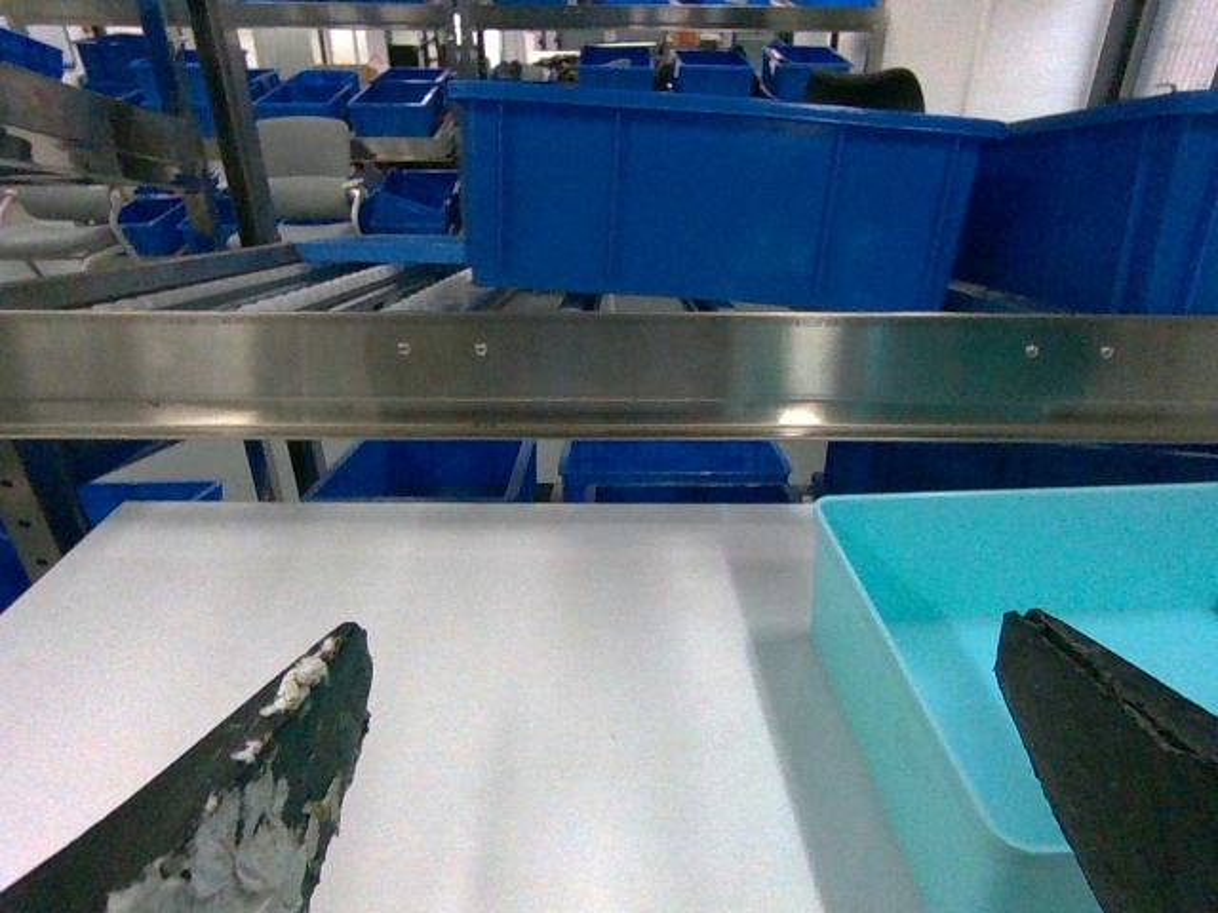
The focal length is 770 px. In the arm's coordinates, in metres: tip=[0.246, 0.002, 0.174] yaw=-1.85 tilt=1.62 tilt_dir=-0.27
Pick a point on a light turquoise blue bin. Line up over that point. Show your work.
Light turquoise blue bin: at (948, 771)
Spot straight below the gripper: below the image
Error right in the image ≈ 0.121 m
Error up in the image ≈ 0.133 m
Image right, in the arm's axes = (cos(yaw), sin(yaw)) = (cos(-1.85), sin(-1.85)) = (-0.276, -0.961)
Image up, in the arm's axes = (-sin(yaw), cos(yaw)) = (0.961, -0.276)
Move = error right * image right + error up * image up = 0.121 * (-0.276, -0.961) + 0.133 * (0.961, -0.276) = (0.094, -0.153) m
New position = tip + move = (0.246, 0.002) + (0.094, -0.153) = (0.340, -0.151) m
Length of the move = sqrt(0.094^2 + (-0.153)^2) = 0.180 m
Already lined up (within 0.02 m)? 0.180 >= 0.02, so no
